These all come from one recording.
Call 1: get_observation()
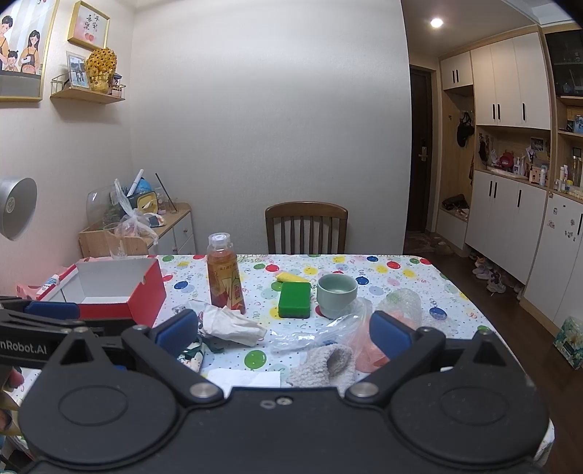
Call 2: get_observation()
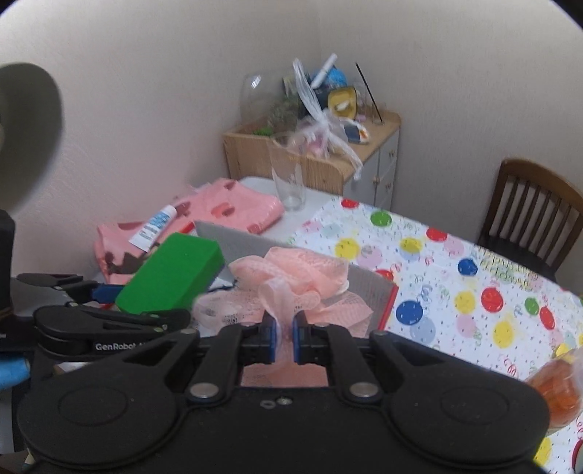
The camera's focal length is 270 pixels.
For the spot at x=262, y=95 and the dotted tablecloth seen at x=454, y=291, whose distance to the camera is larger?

The spot at x=262, y=95

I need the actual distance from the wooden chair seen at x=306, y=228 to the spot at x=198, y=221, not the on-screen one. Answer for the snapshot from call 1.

0.6m

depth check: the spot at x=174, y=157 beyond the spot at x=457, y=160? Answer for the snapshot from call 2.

No

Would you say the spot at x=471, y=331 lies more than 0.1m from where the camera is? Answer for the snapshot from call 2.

Yes

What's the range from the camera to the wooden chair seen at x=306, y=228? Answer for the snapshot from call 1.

1.6m

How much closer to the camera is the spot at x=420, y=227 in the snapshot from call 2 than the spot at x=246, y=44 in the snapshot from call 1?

0.7m

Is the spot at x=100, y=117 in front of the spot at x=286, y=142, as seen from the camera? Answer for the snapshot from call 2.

Yes

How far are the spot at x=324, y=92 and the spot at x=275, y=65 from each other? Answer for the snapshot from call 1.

0.3m

